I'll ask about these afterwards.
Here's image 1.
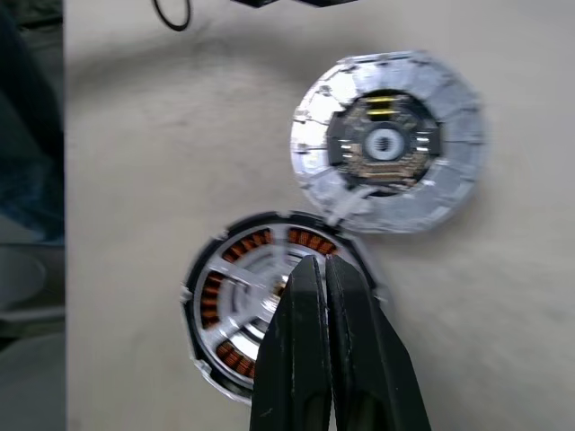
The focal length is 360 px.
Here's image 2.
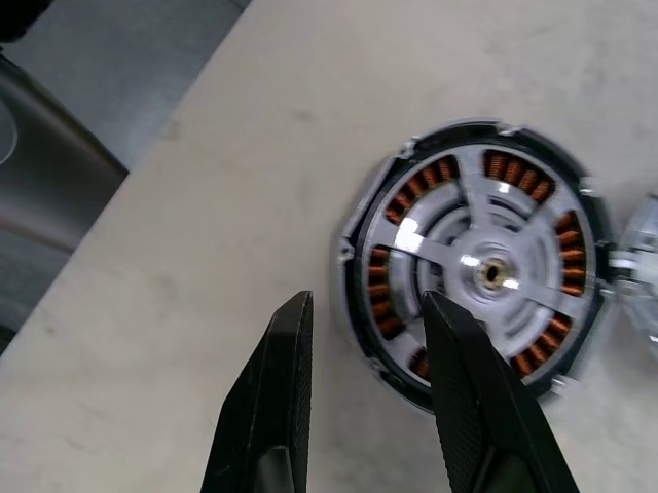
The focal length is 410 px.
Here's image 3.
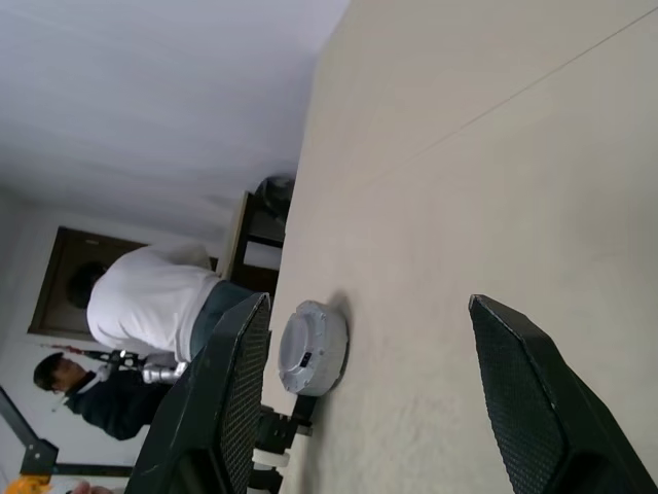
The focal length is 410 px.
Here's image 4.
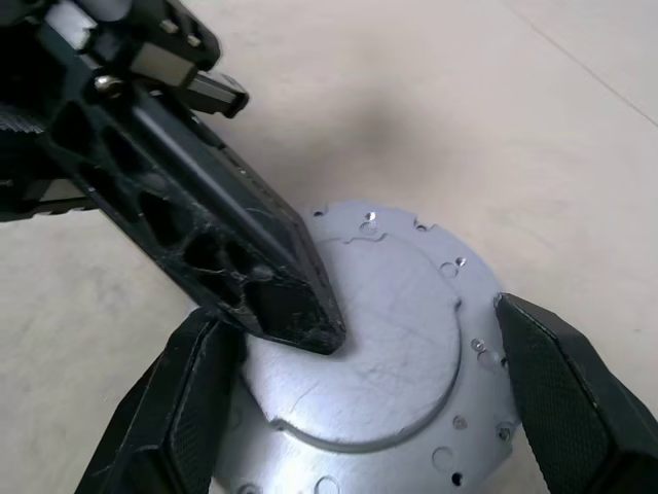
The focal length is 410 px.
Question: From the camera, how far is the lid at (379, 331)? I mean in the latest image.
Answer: 9.1cm.

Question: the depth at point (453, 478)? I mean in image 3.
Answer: 20.2cm.

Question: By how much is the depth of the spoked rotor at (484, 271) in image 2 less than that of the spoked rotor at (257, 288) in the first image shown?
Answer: 3.3cm.

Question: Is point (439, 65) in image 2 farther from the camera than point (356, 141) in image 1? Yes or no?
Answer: No.

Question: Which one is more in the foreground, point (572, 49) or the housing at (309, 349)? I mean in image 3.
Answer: Point (572, 49).

